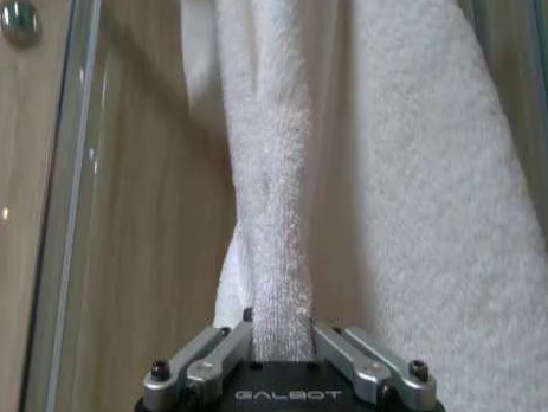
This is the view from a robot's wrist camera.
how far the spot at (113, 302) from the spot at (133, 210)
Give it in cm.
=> 17 centimetres
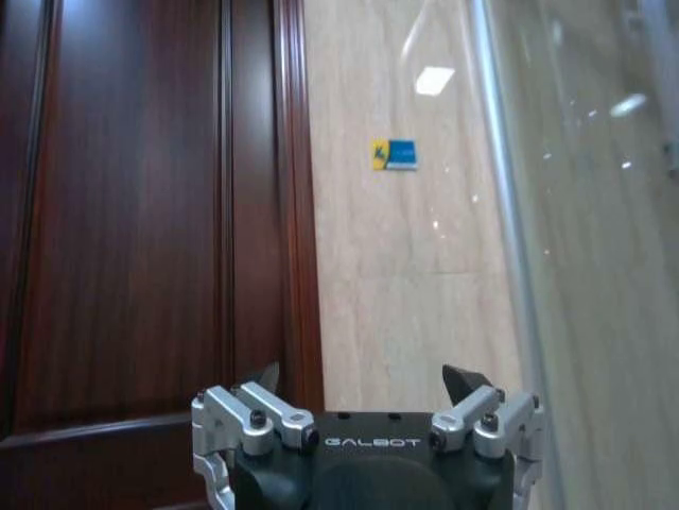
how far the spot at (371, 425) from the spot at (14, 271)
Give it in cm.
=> 95 centimetres
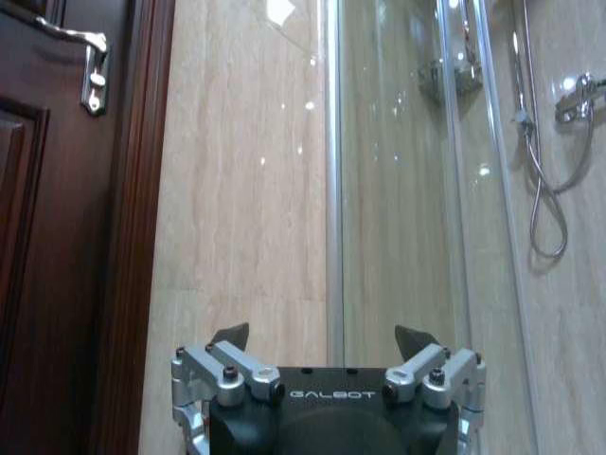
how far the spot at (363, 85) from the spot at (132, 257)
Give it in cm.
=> 75 centimetres
